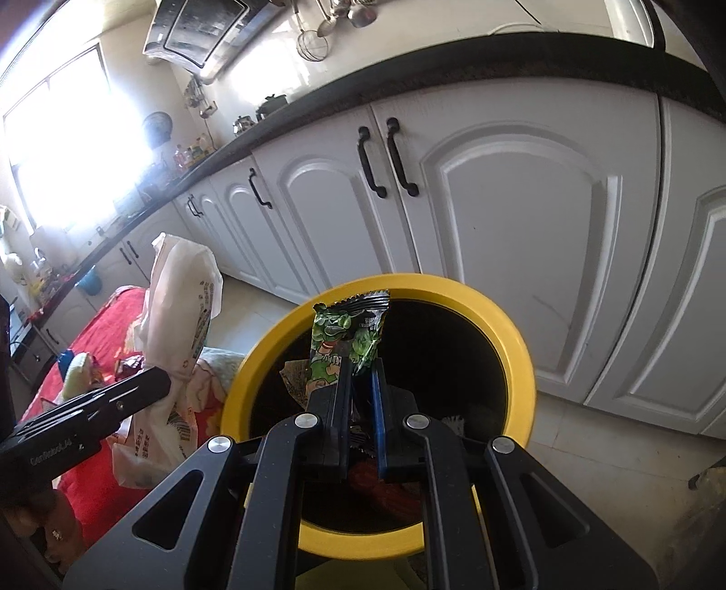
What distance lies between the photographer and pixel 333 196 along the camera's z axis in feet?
1.782

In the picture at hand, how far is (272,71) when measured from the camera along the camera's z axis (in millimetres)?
990

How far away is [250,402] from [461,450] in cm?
24.3

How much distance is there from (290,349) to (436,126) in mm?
340

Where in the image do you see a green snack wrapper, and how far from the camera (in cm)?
(347, 336), 13.6 cm

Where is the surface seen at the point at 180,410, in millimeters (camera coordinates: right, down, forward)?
(-114, 71, 138)

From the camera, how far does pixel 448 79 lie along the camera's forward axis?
0.248 metres

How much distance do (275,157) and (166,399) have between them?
0.585 metres

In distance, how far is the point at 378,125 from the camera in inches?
14.27

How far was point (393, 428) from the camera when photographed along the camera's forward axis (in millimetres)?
79

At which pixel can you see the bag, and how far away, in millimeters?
(182,308), 139 millimeters

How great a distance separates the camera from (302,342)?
1.036ft

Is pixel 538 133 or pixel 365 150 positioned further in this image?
pixel 365 150

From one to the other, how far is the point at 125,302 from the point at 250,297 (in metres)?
1.019

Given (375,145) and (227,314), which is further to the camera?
(227,314)

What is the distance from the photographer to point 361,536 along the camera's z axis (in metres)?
0.126

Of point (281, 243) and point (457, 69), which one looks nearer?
point (457, 69)

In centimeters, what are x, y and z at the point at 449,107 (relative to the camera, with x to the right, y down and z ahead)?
(11.2, -24.2, 28.0)

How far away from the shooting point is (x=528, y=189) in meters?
0.289
